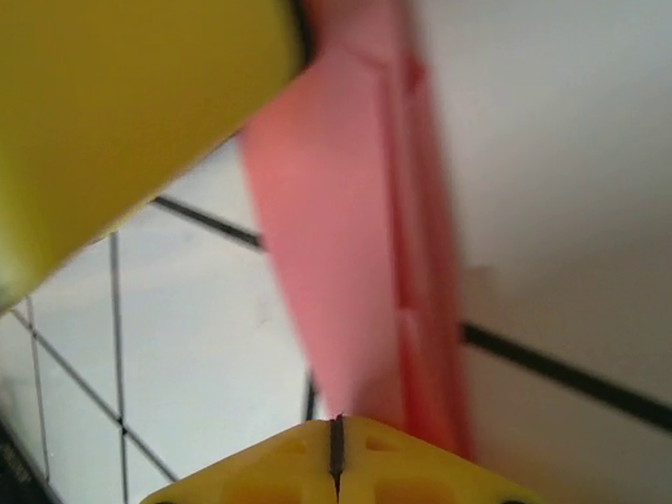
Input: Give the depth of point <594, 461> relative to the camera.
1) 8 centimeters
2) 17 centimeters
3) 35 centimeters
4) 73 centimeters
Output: 1
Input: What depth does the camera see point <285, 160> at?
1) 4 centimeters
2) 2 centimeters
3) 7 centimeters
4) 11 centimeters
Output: 4
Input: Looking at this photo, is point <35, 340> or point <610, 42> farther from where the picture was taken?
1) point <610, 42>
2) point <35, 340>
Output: 2
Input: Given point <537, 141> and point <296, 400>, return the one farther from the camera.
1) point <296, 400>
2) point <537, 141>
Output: 1
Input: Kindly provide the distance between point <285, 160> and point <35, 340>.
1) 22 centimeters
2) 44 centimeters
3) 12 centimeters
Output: 1
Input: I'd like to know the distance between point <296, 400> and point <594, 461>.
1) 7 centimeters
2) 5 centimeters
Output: 1
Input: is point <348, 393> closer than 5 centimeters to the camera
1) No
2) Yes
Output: 1
